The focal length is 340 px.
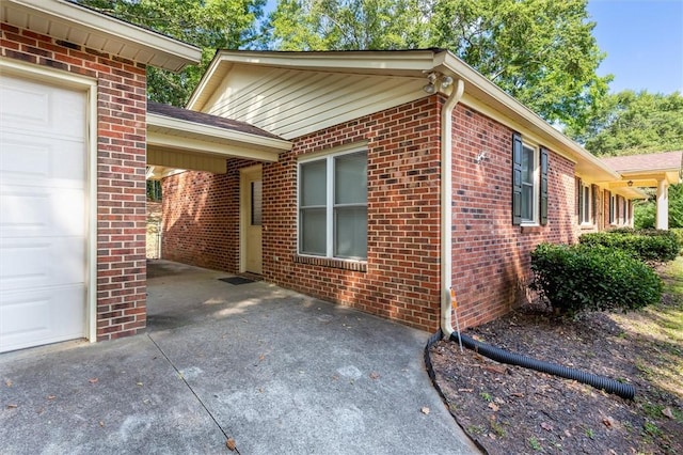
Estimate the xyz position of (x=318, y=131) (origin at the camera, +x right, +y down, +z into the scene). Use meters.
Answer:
(-0.37, -1.53, 5.38)

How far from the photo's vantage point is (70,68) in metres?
3.04

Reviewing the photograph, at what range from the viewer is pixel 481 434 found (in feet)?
7.25

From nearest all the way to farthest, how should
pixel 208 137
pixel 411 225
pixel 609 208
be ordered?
pixel 411 225, pixel 208 137, pixel 609 208

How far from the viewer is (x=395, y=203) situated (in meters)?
4.23

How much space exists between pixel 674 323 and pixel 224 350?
6.54 m

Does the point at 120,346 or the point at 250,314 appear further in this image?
the point at 250,314

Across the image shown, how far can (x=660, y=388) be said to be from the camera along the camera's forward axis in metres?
3.21

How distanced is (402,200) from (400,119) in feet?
3.32

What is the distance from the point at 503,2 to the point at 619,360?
16464mm

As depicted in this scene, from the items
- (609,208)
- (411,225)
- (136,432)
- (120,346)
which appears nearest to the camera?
(136,432)

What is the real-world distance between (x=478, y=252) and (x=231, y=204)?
557 cm

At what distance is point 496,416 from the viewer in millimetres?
2438

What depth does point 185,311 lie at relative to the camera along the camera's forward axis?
442 cm

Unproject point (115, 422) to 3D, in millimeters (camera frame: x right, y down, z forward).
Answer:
(-1383, 1193, 2059)

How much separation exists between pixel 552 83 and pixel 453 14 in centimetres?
560

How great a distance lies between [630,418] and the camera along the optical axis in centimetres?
266

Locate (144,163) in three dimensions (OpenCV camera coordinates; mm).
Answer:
(-2017, -650, 3441)

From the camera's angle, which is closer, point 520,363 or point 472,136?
point 520,363

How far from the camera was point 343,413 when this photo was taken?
2.30 metres

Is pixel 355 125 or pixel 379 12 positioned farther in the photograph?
pixel 379 12

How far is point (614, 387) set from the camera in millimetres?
2943

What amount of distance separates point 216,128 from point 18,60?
252 centimetres
